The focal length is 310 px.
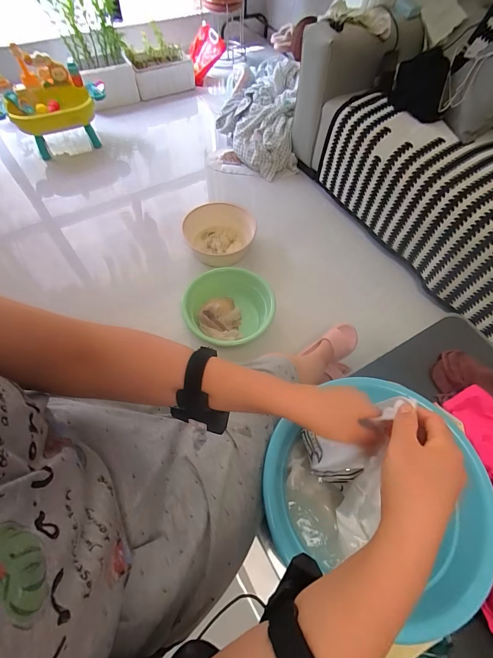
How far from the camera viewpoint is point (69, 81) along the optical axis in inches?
66.32

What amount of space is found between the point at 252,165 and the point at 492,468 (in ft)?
5.409

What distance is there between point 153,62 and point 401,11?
142.8cm

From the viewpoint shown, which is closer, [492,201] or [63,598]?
[63,598]

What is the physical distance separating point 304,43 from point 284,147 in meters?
0.399

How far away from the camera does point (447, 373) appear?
26.68 inches

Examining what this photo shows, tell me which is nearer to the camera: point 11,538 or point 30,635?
point 30,635

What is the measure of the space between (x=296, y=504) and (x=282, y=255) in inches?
63.35

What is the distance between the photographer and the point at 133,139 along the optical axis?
2165 millimetres

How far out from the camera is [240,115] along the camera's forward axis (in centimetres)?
174.9

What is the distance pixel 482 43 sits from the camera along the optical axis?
1.211 meters

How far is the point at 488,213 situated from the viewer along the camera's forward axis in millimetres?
1041

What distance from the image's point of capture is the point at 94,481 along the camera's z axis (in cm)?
30.0

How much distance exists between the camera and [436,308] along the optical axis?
1.313 metres

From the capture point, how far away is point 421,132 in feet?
3.916

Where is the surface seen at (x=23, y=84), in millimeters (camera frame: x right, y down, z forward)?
(-1163, -1264, 1668)

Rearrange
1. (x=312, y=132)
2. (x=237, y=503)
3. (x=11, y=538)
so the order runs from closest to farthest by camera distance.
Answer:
(x=11, y=538), (x=237, y=503), (x=312, y=132)

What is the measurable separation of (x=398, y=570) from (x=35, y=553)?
0.770ft

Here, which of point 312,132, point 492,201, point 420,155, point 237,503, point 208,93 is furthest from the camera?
point 208,93

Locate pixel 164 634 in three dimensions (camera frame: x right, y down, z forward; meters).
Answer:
(-0.096, 0.358, 0.342)

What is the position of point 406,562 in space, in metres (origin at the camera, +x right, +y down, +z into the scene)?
(0.109, 0.161, 0.200)

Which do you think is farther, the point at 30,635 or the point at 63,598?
the point at 63,598

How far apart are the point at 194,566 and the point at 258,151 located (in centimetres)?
177.7
